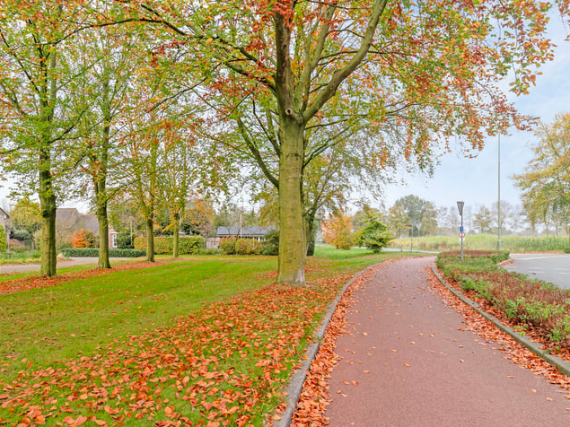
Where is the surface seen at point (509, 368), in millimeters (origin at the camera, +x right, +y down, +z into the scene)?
(2970, 2055, 4496)

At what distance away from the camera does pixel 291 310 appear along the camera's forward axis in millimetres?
6910

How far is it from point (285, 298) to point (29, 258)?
25.1 meters

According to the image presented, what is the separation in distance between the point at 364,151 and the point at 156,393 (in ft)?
45.4

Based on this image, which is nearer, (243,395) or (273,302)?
(243,395)

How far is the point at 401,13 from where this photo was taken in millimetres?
7890

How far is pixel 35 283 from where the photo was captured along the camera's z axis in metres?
11.5

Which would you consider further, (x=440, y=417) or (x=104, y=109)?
(x=104, y=109)

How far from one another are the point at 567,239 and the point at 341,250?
23416mm

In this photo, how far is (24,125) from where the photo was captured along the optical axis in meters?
9.32

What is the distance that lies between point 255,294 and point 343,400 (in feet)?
17.9

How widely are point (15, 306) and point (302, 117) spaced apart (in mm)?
8920

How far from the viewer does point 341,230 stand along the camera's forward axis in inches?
1488

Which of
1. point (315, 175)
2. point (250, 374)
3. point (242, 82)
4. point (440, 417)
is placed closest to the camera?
point (440, 417)

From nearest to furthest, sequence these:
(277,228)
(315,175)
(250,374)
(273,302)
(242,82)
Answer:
(250,374)
(273,302)
(242,82)
(315,175)
(277,228)

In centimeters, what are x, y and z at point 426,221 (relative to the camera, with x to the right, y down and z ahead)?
(3011, 163, 7147)

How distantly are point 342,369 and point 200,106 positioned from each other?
32.4 ft

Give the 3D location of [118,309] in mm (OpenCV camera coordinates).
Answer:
(-4044, 2313, 7760)

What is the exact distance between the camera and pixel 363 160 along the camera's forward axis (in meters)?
16.6

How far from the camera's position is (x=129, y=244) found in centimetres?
3808

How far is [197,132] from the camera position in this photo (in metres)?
12.1

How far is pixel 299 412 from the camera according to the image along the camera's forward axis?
3258 millimetres

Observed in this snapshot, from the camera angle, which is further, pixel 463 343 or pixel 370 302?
pixel 370 302
